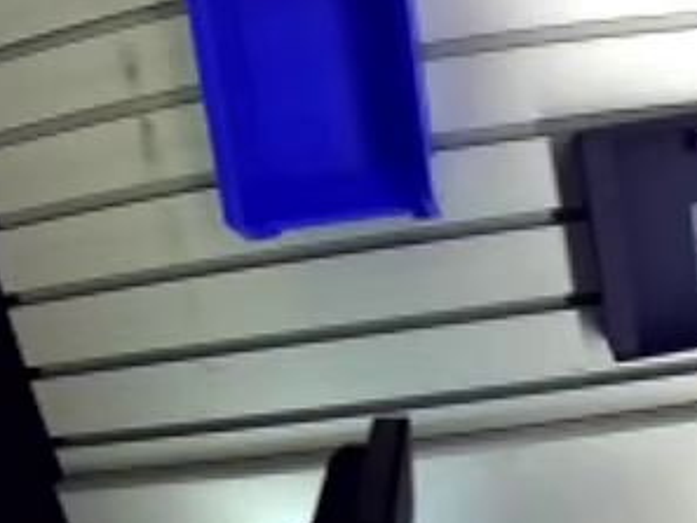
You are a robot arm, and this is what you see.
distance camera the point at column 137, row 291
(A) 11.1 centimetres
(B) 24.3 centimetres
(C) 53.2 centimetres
(C) 53.2 centimetres
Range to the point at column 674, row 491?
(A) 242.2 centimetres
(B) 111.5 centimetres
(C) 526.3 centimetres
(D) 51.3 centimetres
(D) 51.3 centimetres
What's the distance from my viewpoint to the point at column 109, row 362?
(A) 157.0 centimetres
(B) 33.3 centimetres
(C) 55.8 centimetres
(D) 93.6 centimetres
(C) 55.8 centimetres
